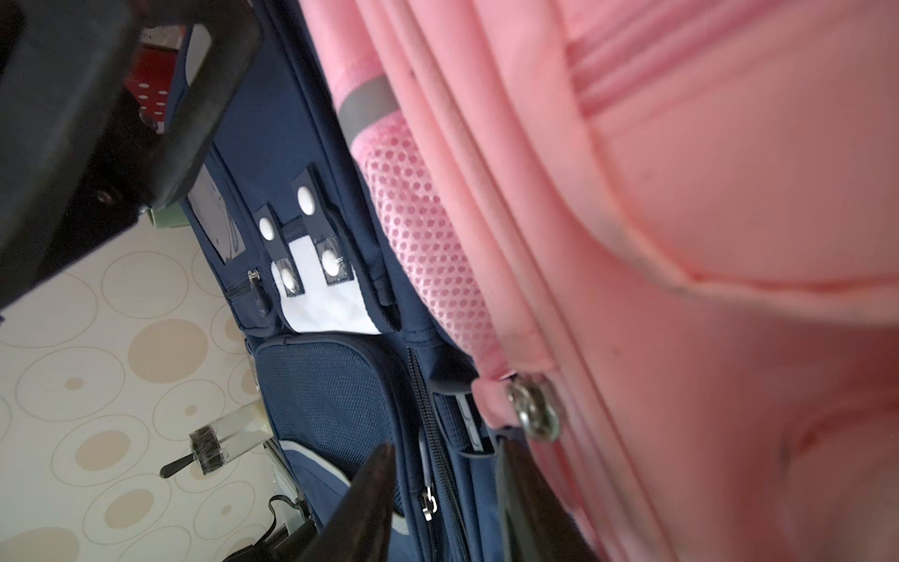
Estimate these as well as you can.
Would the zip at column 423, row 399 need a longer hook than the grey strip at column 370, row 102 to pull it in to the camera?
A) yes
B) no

A)

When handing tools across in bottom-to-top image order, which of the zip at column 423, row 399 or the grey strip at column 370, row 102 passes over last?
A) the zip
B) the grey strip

B)

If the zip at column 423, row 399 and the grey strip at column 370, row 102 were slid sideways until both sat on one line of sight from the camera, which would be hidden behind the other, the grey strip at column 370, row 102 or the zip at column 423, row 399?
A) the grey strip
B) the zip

B)

